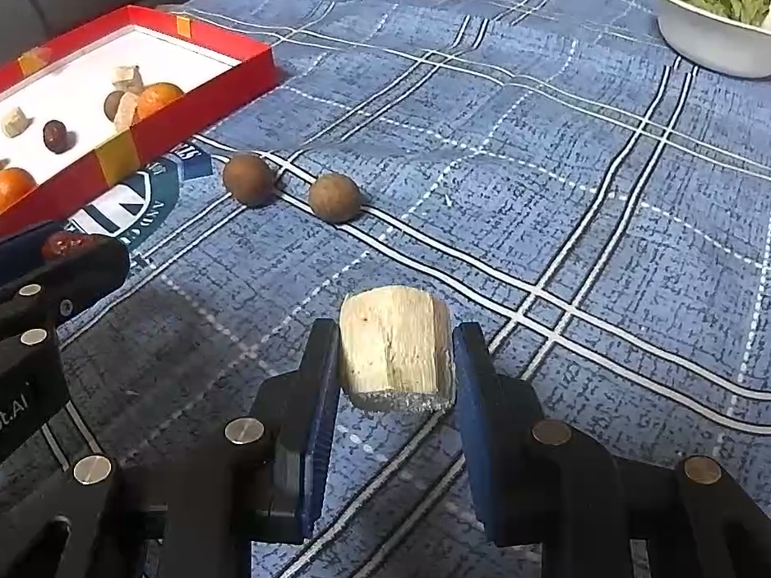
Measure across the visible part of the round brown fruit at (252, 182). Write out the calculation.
Real span ≈ 2.8 cm
Edge pixels: (229, 159), (270, 200)
Span in pixels = √((270 - 229)² + (200 - 159)²) = 58 px
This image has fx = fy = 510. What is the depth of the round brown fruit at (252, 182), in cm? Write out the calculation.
Distance = focal length · real span / span in pixels = 510 · 2.8 / 58 = 24.6 cm
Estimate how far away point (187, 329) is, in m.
0.187
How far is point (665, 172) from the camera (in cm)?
23.3
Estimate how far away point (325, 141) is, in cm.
27.7
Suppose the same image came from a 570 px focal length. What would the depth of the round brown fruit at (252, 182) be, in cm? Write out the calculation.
Distance = focal length · real span / span in pixels = 570 · 2.8 / 58 = 27.5 cm
